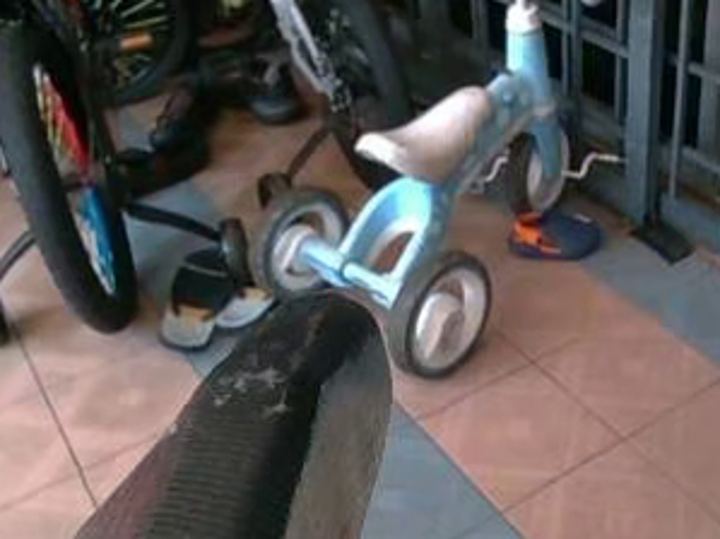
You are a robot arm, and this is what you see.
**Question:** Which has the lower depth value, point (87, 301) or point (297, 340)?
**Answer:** point (297, 340)

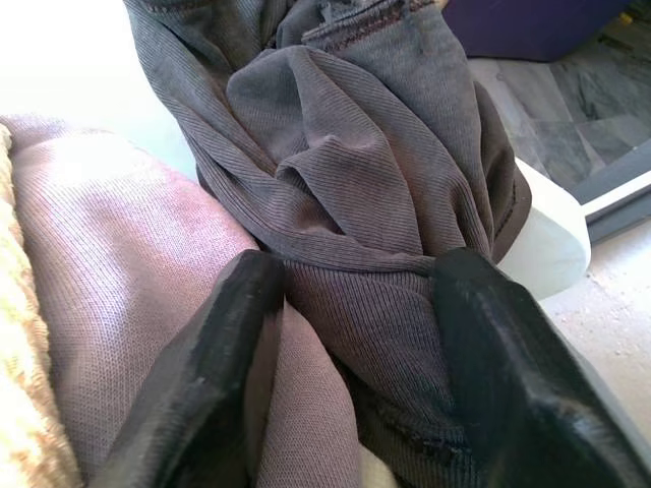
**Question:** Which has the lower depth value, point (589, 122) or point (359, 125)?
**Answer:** point (359, 125)

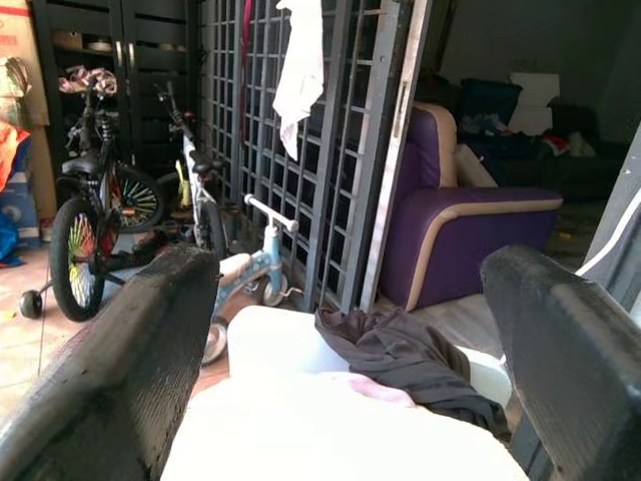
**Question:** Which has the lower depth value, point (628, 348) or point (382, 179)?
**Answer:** point (628, 348)

